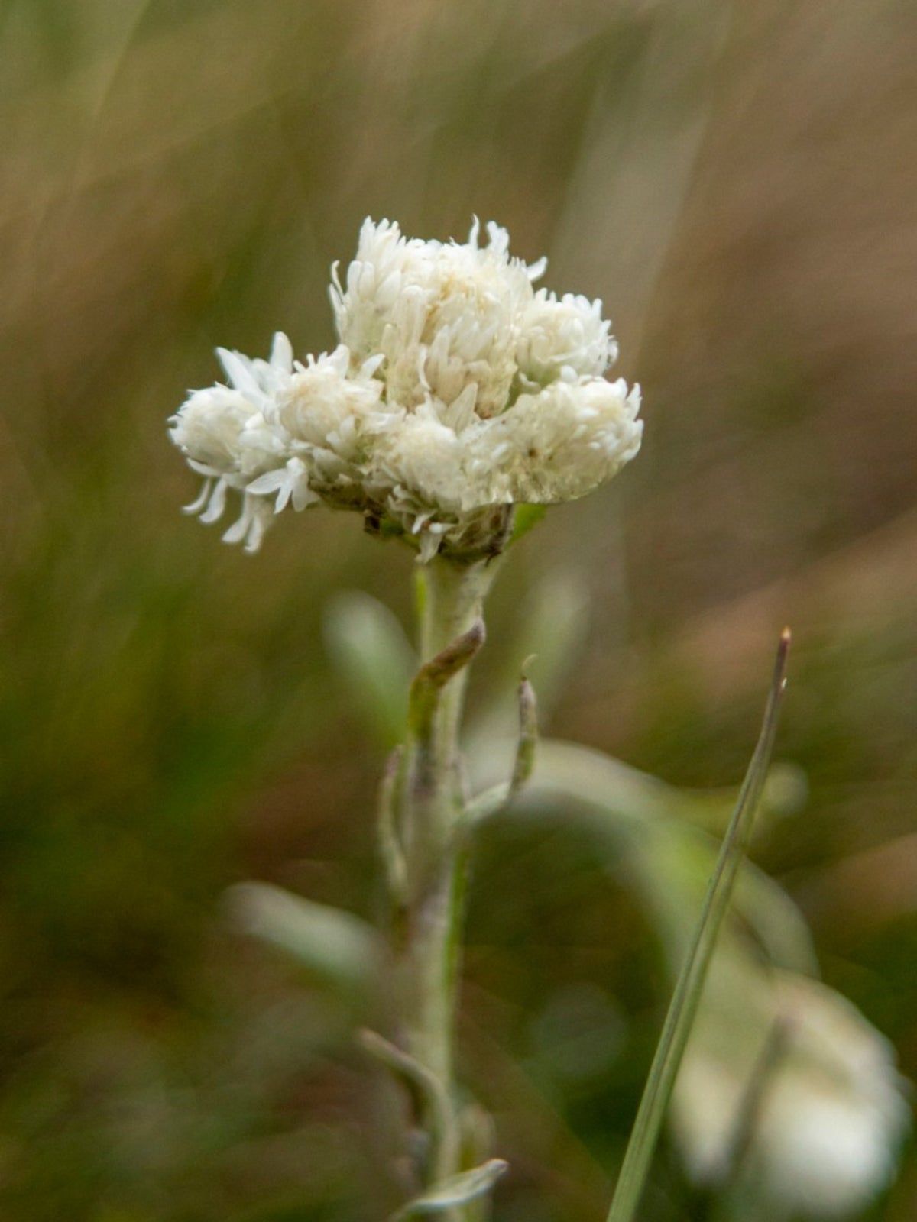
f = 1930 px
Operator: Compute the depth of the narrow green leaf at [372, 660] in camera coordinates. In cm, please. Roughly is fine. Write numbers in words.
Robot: ten centimetres
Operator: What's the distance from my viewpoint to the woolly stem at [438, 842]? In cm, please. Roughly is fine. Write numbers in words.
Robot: eight centimetres
